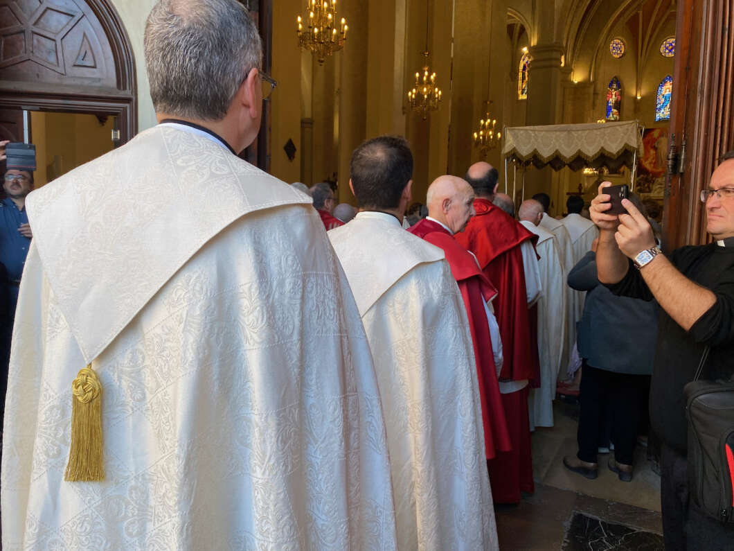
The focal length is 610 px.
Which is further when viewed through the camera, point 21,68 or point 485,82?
point 485,82

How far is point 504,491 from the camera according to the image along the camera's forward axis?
3.92 m

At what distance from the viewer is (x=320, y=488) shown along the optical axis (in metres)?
1.40

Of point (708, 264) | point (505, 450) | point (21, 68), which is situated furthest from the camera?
point (21, 68)

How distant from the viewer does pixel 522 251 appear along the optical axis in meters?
4.82

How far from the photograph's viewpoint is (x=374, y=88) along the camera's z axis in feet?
38.8

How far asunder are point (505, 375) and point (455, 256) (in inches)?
52.3

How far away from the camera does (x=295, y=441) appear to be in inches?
52.9

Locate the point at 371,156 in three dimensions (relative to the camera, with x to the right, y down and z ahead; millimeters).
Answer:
(18, -489, 2527)

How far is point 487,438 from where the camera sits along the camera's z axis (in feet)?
10.4

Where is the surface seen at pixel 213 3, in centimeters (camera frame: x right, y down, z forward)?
(-33, -58, 132)

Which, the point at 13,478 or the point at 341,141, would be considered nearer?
the point at 13,478

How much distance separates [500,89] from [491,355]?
13675 millimetres

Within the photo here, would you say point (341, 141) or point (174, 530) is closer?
point (174, 530)

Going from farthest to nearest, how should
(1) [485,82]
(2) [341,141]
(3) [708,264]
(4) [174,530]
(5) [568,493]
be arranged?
(1) [485,82]
(2) [341,141]
(5) [568,493]
(3) [708,264]
(4) [174,530]

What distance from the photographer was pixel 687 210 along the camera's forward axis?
2.68 metres

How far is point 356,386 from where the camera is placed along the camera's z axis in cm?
154

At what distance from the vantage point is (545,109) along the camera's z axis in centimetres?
1822

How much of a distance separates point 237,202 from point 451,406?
1597 mm

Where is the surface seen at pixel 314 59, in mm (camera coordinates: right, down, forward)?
(-1208, -4992, 14211)

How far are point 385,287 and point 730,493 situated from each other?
1.33m

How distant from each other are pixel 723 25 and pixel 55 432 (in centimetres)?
278

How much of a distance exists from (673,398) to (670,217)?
3.09 ft
